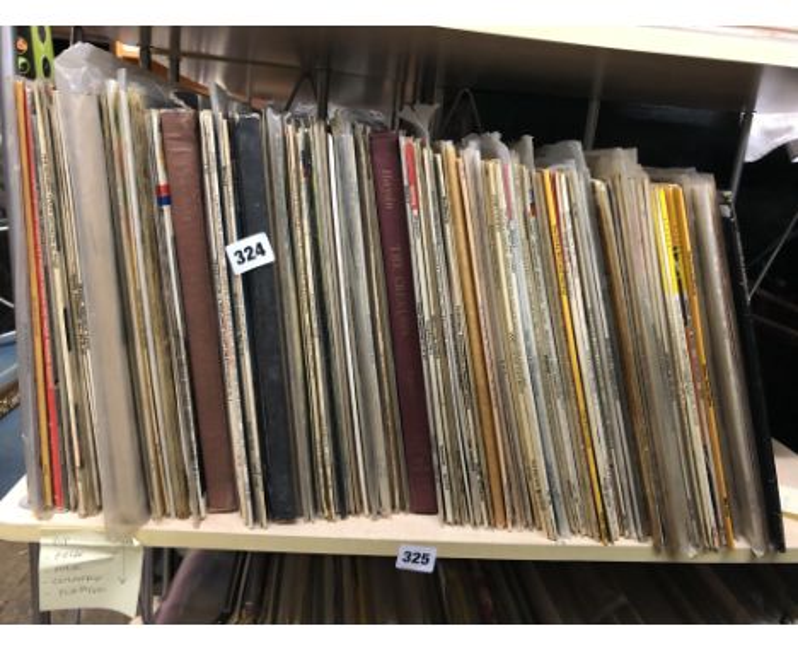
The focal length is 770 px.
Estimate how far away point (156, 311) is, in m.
0.574
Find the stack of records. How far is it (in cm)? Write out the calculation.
Pixel: (375, 323)
Edge pixels: (28, 256), (744, 395)
Apparent span = √((744 − 28)² + (395 − 256)²) = 729 px
Physical span ≈ 55.7 cm
Depth = focal length × physical span / apparent span = 770 × 55.7 / 729 = 58.8 cm
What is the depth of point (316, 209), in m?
0.581
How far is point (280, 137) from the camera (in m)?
0.570
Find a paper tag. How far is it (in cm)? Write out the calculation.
Pixel: (89, 572)
Edge pixels: (40, 569), (140, 576)
Apparent span = √((140 − 40)² + (576 − 569)²) = 100 px
Physical span ≈ 7.7 cm
Depth = focal length × physical span / apparent span = 770 × 7.7 / 100 = 59.3 cm
